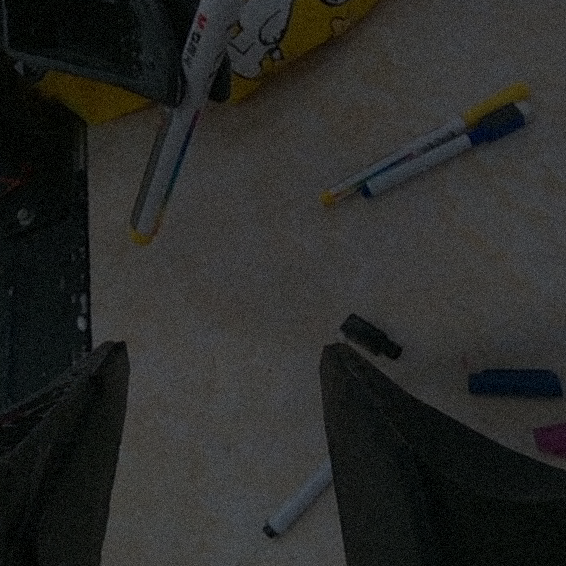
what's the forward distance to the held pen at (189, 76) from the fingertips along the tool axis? 6.4 cm
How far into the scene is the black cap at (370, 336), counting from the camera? 33.4 cm
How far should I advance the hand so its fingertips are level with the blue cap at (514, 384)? 6.7 cm
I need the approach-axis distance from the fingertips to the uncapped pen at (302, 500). 3.1 cm
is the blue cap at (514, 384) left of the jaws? no
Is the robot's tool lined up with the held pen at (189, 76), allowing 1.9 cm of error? no
